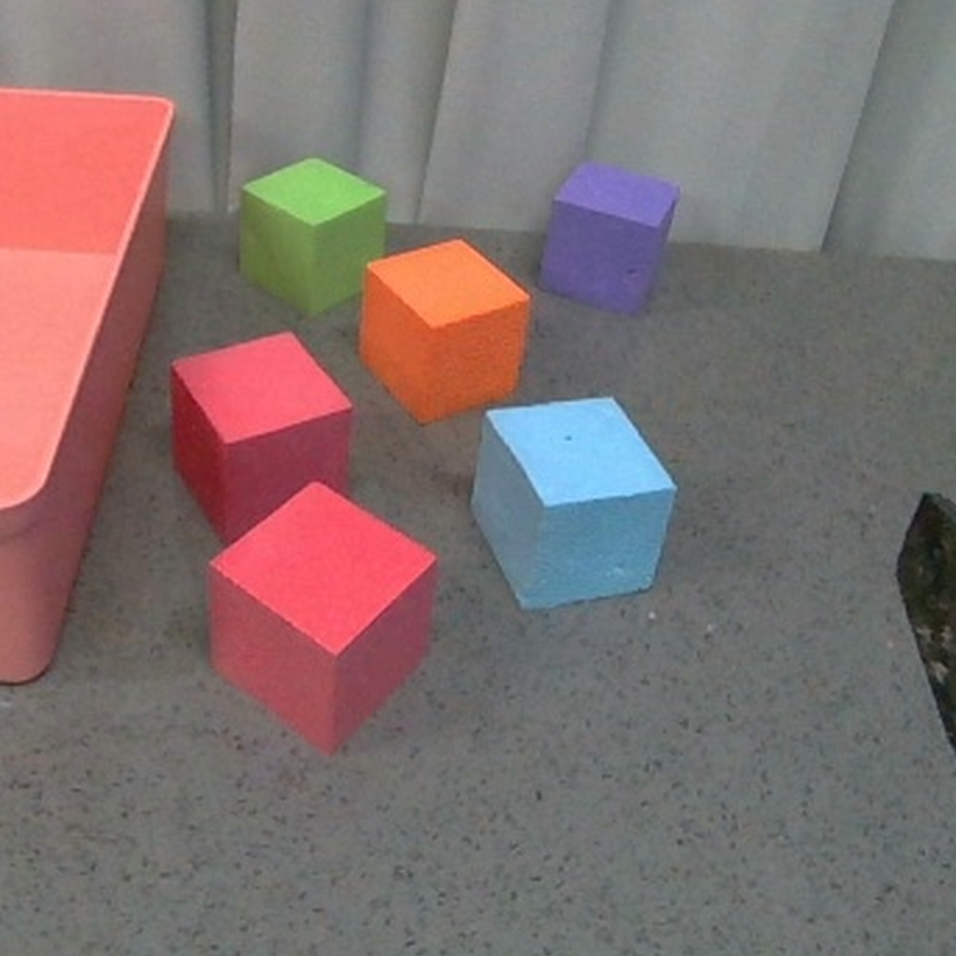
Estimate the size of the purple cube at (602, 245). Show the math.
Physical span ~ 8.0 cm
Edges: (587, 303), (623, 171)
Span in the image = sqrt((623 - 587)**2 + (303 - 171)**2) = 137 px
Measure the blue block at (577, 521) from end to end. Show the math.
Physical span ~ 8.2 cm
Edges: (560, 402), (588, 598)
Span in the image = sqrt((588 - 560)**2 + (598 - 402)**2) = 198 px
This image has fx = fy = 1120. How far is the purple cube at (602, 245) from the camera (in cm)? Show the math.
Depth = focal length * physical span / span in the image = 1120 * 8.0 / 137 = 65.4 cm
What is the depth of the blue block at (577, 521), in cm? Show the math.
Depth = focal length * physical span / span in the image = 1120 * 8.2 / 198 = 46.4 cm
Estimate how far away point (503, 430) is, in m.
0.47
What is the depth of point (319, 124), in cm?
69.2
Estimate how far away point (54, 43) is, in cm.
68.0
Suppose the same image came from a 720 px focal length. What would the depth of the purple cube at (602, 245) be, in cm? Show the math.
Depth = focal length * physical span / span in the image = 720 * 8.0 / 137 = 42.0 cm
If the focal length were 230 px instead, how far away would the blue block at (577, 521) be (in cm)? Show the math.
Depth = focal length * physical span / span in the image = 230 * 8.2 / 198 = 9.5 cm
